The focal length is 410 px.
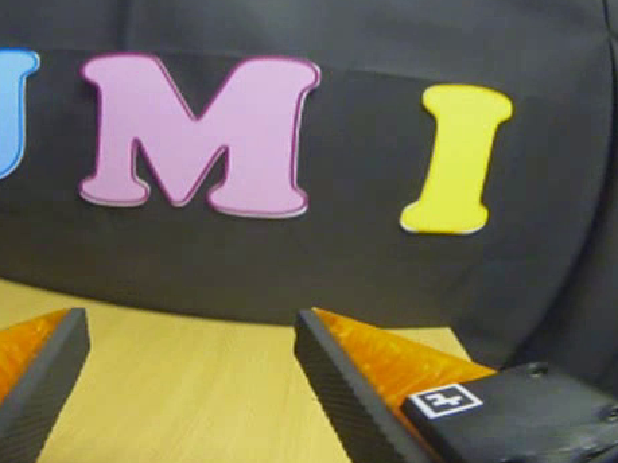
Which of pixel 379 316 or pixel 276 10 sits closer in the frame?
pixel 276 10

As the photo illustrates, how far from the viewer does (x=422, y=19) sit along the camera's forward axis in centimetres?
57.2

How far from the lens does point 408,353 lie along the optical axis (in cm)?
12.4

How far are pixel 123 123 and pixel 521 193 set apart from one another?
0.75 meters

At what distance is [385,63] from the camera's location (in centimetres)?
59.2

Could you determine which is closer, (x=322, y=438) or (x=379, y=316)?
(x=322, y=438)

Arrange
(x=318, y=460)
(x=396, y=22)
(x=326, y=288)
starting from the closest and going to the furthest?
1. (x=318, y=460)
2. (x=396, y=22)
3. (x=326, y=288)

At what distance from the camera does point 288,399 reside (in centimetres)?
59.9

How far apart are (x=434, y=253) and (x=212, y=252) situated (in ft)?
1.33

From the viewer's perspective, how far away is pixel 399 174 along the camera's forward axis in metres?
0.66

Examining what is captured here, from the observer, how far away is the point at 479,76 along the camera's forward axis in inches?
24.27

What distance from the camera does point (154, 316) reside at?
0.78 meters

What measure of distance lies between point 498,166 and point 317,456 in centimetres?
60.4

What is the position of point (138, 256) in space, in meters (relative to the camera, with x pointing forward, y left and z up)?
(0.670, 0.294, -0.054)

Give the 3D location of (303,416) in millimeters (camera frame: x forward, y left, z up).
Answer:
(559, -17, -320)

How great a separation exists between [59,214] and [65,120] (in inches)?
7.68

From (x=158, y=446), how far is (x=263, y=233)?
0.41 m

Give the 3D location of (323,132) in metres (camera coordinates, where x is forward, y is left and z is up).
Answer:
(0.620, -0.027, 0.171)

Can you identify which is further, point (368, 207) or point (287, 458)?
point (368, 207)

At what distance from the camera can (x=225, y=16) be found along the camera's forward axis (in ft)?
1.74

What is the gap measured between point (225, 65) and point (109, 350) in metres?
0.58

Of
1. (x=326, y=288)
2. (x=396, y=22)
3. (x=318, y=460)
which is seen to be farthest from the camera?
(x=326, y=288)

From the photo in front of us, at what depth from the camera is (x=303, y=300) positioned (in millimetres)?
738
